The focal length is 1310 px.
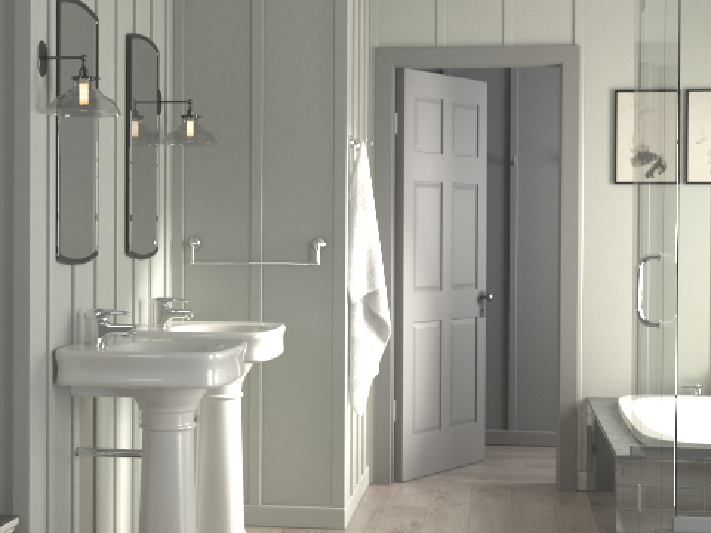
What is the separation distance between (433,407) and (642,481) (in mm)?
2475

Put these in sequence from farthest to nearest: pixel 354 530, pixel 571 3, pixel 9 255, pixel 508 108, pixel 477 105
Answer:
pixel 508 108
pixel 477 105
pixel 571 3
pixel 354 530
pixel 9 255

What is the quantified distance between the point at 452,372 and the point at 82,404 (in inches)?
117

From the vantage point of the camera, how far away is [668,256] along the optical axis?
12.5ft

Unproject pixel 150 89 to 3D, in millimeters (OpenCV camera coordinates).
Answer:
(-822, -709, 5212)

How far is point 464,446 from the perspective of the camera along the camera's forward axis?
714cm

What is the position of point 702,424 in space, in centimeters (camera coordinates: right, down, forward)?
(95, 43, 363)

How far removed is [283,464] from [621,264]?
2011 millimetres

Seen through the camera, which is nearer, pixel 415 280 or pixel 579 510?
pixel 579 510

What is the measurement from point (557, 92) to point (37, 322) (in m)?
4.52

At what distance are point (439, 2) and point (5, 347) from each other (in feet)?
11.1

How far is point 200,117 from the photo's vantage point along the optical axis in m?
5.38

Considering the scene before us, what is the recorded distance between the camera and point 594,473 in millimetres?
5957

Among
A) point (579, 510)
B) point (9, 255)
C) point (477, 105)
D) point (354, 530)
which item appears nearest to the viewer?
point (9, 255)

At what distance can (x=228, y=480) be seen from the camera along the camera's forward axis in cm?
506

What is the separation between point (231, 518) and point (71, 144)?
1.66 meters

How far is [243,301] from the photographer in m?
5.65

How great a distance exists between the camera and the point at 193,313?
18.6 ft

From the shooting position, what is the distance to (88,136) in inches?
174

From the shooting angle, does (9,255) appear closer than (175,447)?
Yes

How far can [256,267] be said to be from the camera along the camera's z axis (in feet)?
18.5

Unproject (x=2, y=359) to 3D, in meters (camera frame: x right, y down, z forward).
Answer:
(-1.07, 0.28, 3.94)

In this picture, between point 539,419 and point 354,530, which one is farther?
point 539,419
